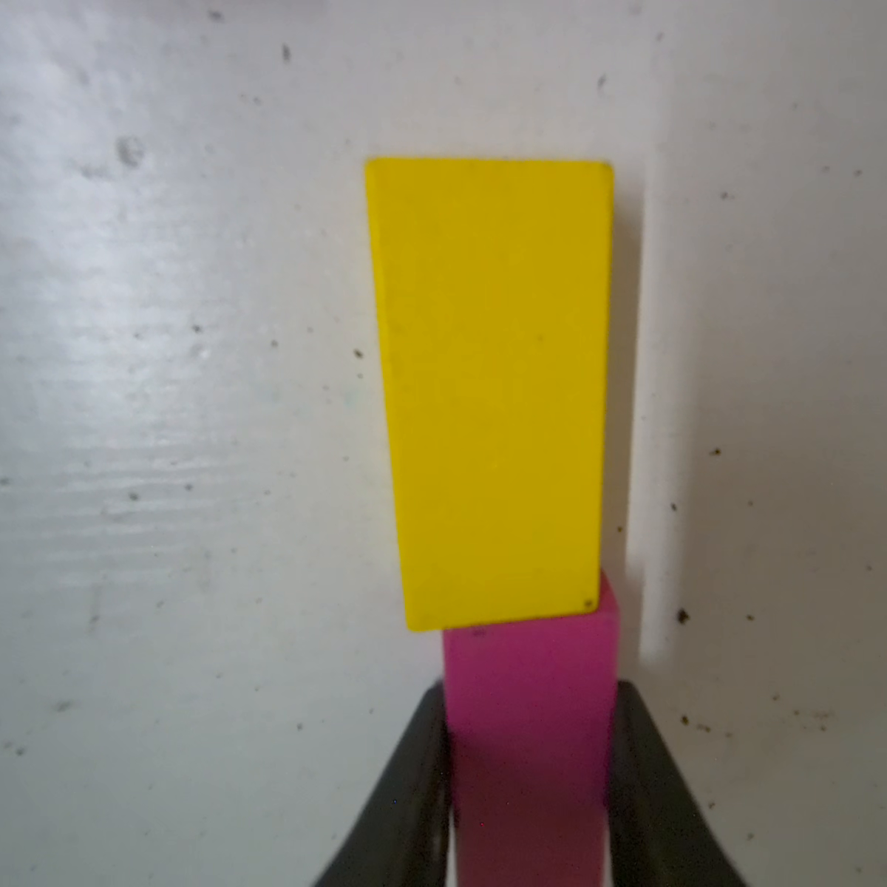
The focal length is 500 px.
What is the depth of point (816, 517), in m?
0.10
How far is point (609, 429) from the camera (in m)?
0.09
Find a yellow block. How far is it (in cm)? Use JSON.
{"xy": [491, 235], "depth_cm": 6.2}
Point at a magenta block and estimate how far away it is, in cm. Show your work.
Position in the image: (531, 675)
Endpoints: (450, 731), (610, 731)
Span in the image = 610 - 450 = 160 px
Real span: about 2.7 cm
Depth = focal length * real span / span in the image = 500 * 2.7 / 160 = 8.4 cm
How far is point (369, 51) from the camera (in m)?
0.07
